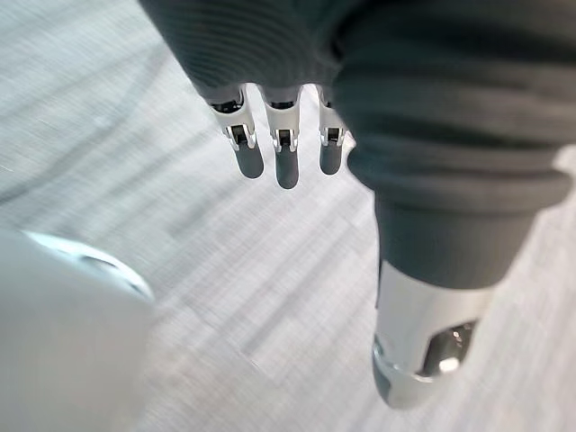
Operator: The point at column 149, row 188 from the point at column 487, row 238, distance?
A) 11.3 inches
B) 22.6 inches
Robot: B) 22.6 inches
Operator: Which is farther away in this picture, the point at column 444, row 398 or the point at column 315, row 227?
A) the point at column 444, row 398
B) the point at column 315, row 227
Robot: A) the point at column 444, row 398
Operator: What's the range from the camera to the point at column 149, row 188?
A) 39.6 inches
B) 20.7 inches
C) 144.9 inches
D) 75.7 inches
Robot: B) 20.7 inches
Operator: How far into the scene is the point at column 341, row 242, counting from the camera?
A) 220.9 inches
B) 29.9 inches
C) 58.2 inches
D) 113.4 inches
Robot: B) 29.9 inches
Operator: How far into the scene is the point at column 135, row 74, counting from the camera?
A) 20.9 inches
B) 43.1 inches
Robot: A) 20.9 inches
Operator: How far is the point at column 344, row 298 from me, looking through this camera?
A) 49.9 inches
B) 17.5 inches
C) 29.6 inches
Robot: C) 29.6 inches
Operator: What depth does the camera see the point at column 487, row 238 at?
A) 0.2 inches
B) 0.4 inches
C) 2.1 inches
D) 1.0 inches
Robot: C) 2.1 inches
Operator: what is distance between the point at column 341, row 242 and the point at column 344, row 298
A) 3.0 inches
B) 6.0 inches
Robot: B) 6.0 inches
